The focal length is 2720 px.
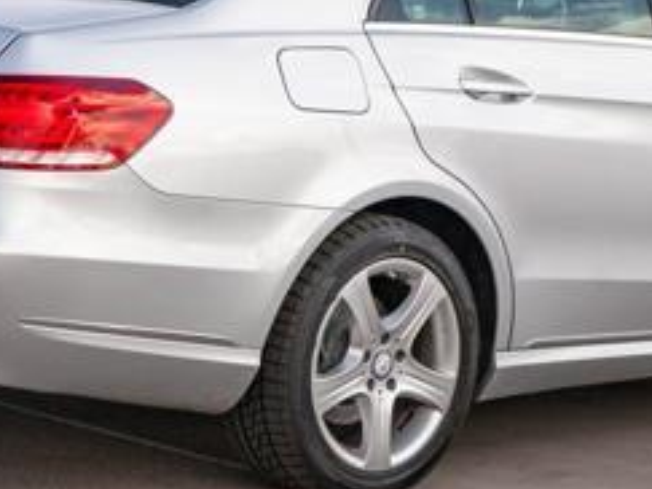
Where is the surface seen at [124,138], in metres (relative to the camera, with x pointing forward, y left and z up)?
(5.49, 0.41, 0.21)

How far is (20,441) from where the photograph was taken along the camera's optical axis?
6458 millimetres

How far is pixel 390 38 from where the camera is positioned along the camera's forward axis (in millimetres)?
6033

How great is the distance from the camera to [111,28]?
562cm

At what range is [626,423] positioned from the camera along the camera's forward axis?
7.20m

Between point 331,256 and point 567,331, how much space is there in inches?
34.1

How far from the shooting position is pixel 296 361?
18.9 ft

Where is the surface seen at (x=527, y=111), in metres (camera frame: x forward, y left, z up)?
(6.21, -0.46, 0.30)

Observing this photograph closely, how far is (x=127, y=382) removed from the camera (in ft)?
18.6

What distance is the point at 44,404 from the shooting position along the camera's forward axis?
265 inches

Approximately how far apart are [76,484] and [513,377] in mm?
1061

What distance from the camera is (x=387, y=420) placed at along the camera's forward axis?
601cm

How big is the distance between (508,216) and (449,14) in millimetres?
480

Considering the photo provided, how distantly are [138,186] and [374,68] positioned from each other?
2.35 ft

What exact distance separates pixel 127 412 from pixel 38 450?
44 cm

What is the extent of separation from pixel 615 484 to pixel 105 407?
1.30m

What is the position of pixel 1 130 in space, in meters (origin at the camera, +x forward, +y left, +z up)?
(5.43, 0.65, 0.23)

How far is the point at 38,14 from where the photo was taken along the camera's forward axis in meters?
5.66
